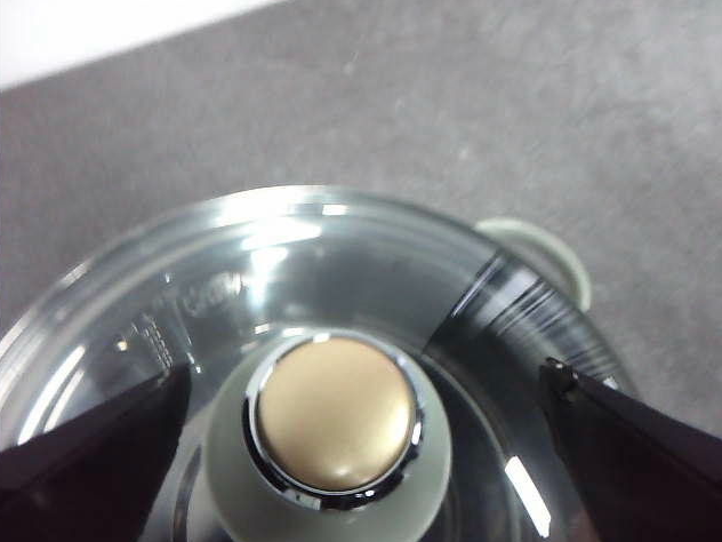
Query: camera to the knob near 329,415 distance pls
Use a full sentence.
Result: The camera is separated from the knob near 329,415 by 4.9 inches.
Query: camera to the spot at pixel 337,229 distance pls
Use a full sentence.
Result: The camera is separated from the spot at pixel 337,229 by 9.5 inches.
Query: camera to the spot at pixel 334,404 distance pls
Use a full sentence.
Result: The camera is separated from the spot at pixel 334,404 by 5.0 inches.
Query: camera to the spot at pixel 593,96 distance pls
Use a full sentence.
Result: The camera is separated from the spot at pixel 593,96 by 20.7 inches.
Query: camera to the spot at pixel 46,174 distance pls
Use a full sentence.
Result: The camera is separated from the spot at pixel 46,174 by 16.0 inches.
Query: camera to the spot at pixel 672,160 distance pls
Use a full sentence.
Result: The camera is separated from the spot at pixel 672,160 by 19.0 inches.
